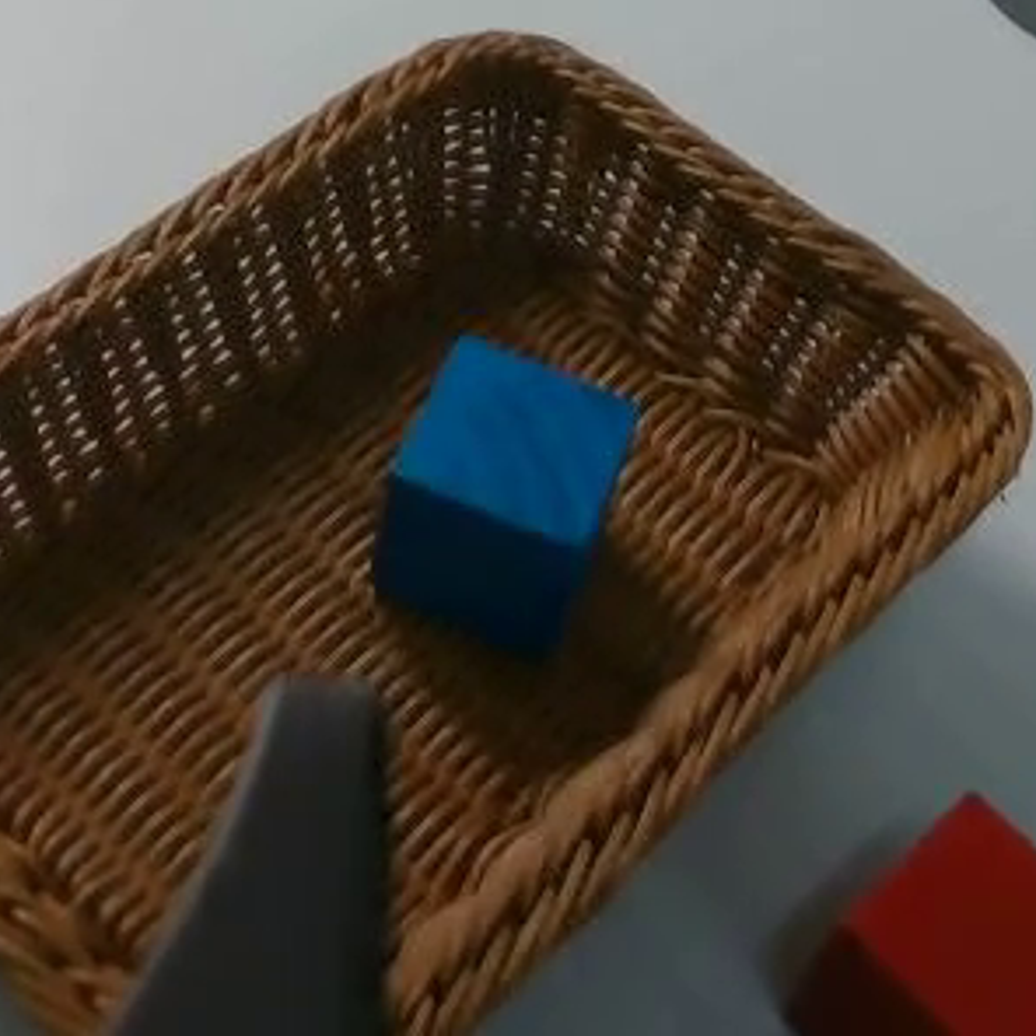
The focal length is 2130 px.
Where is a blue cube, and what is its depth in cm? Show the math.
Position in the image: (505, 484)
Endpoints: (448, 623), (550, 366)
Apparent span = √((550 − 448)² + (623 − 366)²) = 277 px
Physical span ≈ 7.0 cm
Distance = focal length × physical span ÷ apparent span = 2130 × 7.0 ÷ 277 = 53.8 cm
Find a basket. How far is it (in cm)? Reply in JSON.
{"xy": [127, 295], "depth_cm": 54.4}
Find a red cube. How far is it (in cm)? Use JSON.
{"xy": [971, 943], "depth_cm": 45.4}
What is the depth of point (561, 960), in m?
0.498
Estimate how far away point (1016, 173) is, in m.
0.692
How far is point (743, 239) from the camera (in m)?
0.583
